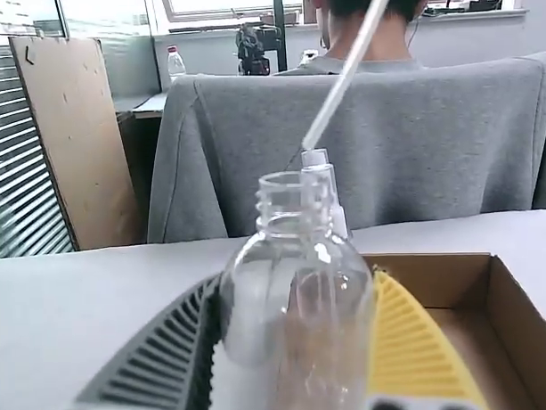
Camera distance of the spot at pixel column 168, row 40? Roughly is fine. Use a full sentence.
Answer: In camera coordinates, the spot at pixel column 168, row 40 has a depth of 218 cm.
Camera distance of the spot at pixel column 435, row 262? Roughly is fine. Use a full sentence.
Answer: In camera coordinates, the spot at pixel column 435, row 262 has a depth of 34 cm.
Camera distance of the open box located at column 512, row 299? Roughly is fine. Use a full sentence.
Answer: In camera coordinates, the open box located at column 512, row 299 has a depth of 30 cm.
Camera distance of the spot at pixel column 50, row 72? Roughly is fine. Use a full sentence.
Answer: In camera coordinates, the spot at pixel column 50, row 72 has a depth of 103 cm.
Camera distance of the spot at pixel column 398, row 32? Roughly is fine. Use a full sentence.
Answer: In camera coordinates, the spot at pixel column 398, row 32 has a depth of 56 cm.
